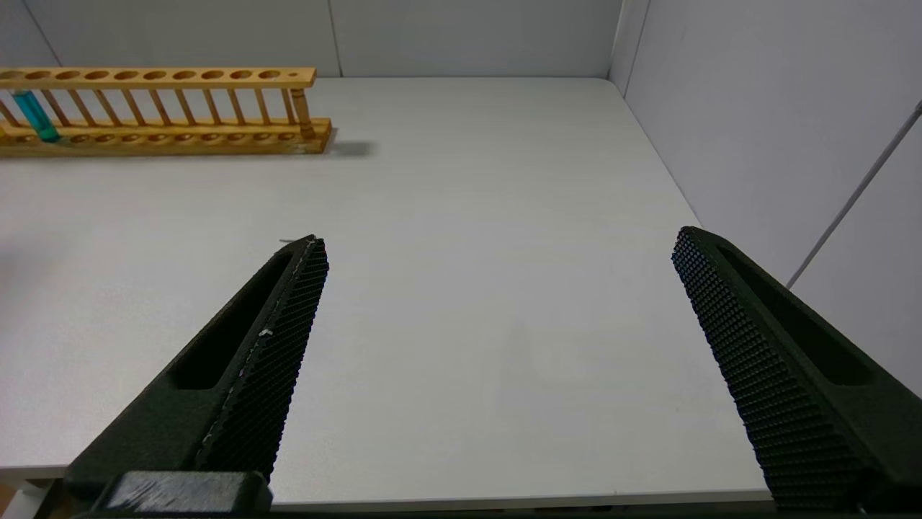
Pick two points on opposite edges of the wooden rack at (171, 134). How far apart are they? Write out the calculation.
Physical size ≈ 9.2 cm
Opposite edges: (165, 68), (165, 154)
Apparent size = 154 − 68 = 86 px
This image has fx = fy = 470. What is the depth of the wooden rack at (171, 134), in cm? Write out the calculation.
Distance = focal length × physical size / apparent size = 470 × 9.2 / 86 = 50.3 cm
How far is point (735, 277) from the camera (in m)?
0.100
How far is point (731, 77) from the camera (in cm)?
45.1
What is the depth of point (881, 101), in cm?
30.0
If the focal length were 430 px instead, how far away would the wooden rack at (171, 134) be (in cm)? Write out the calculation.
Distance = focal length × physical size / apparent size = 430 × 9.2 / 86 = 46.0 cm
